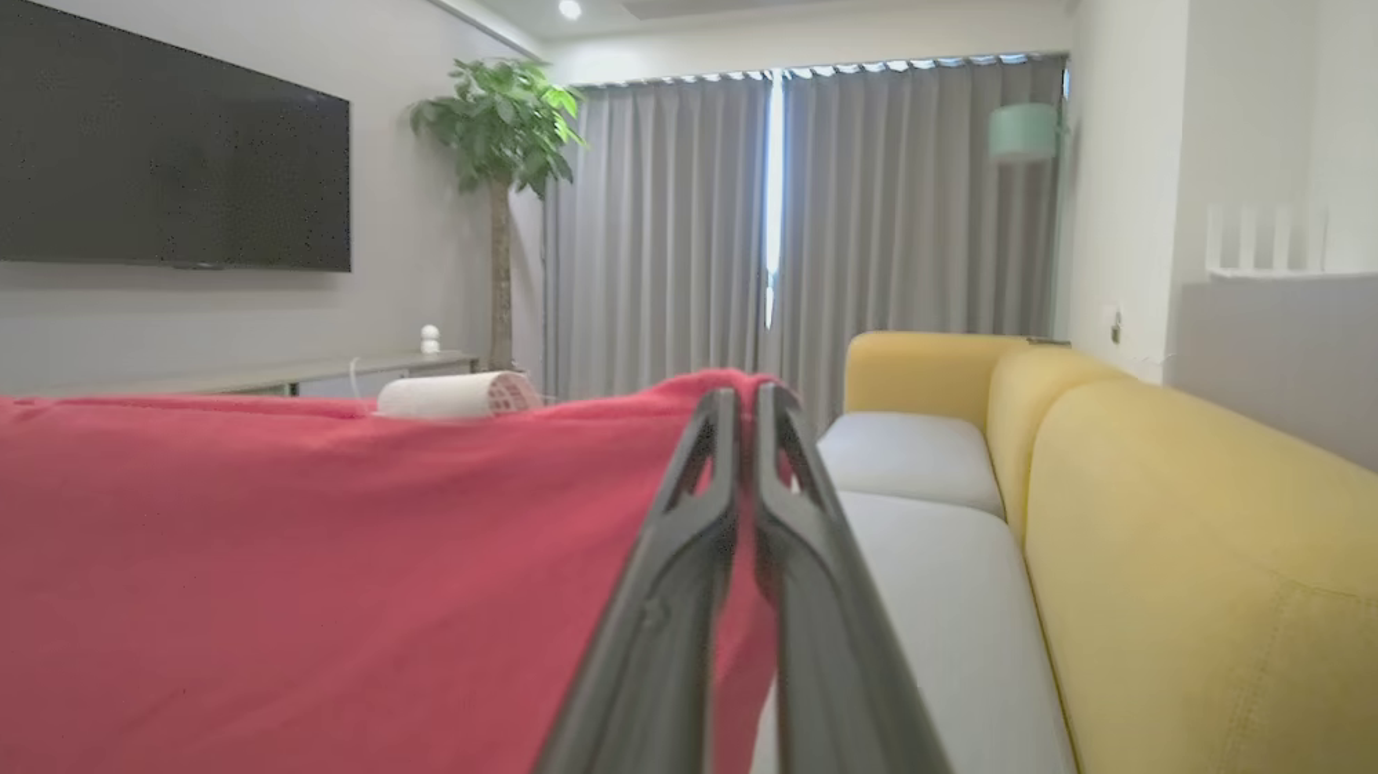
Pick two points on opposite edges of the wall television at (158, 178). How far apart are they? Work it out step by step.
Actual size ~ 69.7 cm
Edges: (155, 265), (164, 43)
Size in pixels = sqrt((164 - 155)**2 + (265 - 43)**2) = 222 px
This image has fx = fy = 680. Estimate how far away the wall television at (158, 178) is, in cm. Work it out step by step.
Distance = focal length * actual size / size in pixels = 680 * 69.7 / 222 = 213.5 cm
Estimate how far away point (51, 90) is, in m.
1.791
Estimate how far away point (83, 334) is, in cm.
196.7
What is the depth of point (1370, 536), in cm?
48.9
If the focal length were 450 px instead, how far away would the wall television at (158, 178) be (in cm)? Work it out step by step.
Distance = focal length * actual size / size in pixels = 450 * 69.7 / 222 = 141.3 cm
